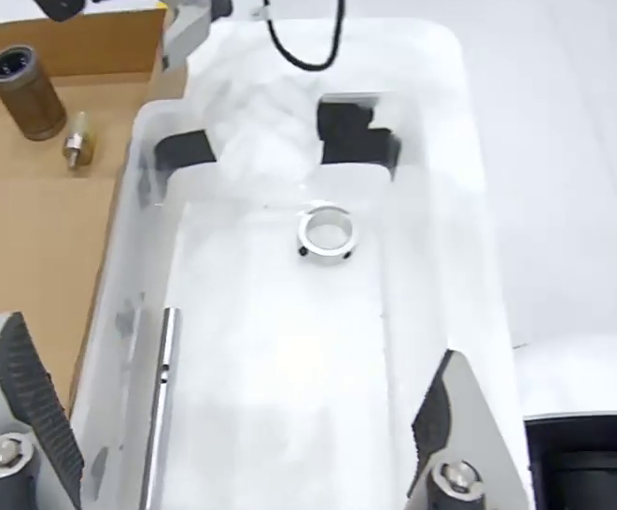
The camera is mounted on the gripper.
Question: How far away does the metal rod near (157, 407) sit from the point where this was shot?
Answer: The depth is 29.4 centimeters.

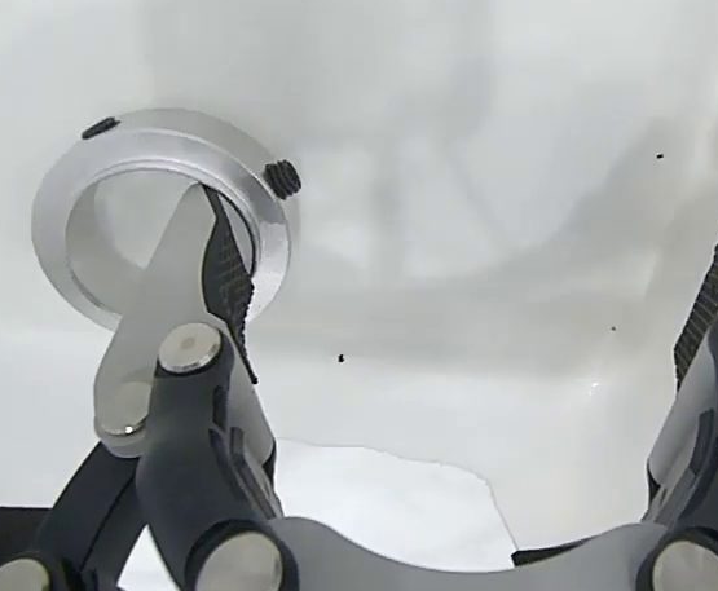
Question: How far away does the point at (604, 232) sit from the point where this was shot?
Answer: The depth is 14.3 centimeters.

